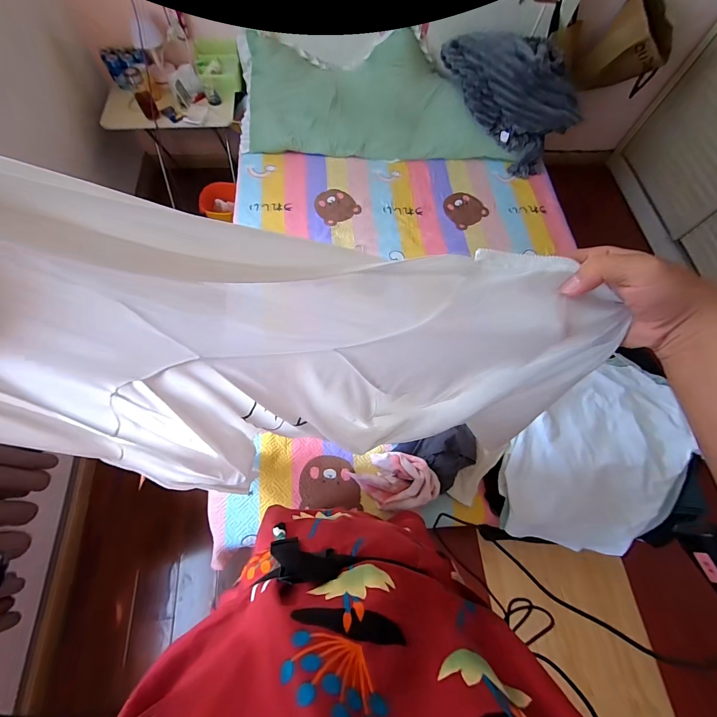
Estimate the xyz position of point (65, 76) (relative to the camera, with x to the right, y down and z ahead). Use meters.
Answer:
(-1.144, -1.104, 1.282)

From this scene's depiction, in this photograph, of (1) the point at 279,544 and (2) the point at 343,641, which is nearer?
(2) the point at 343,641

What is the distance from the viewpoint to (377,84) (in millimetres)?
1476

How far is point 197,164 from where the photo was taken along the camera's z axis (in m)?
1.93

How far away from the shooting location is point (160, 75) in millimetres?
1483

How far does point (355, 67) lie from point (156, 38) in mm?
836

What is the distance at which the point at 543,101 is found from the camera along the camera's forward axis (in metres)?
1.32

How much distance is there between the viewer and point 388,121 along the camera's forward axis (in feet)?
4.85

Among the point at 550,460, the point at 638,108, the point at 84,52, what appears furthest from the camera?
the point at 638,108

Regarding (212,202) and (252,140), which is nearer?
(252,140)

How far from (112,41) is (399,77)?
1320 mm

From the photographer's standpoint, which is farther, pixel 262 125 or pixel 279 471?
pixel 262 125

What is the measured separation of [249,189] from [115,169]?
920 mm

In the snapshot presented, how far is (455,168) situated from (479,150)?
12.3 centimetres

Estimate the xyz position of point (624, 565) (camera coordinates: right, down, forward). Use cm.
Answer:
(102.0, 79.2, 127.1)

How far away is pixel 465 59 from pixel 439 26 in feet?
0.60

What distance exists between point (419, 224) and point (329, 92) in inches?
28.20

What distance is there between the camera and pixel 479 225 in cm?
138.9

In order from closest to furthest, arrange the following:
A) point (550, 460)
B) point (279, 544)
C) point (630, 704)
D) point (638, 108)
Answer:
point (279, 544)
point (550, 460)
point (630, 704)
point (638, 108)

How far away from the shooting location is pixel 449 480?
96.3 centimetres

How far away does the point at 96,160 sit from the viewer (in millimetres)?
1567

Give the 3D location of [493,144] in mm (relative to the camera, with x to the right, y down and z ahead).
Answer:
(604, -960, 1474)

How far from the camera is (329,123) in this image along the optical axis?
4.808 feet
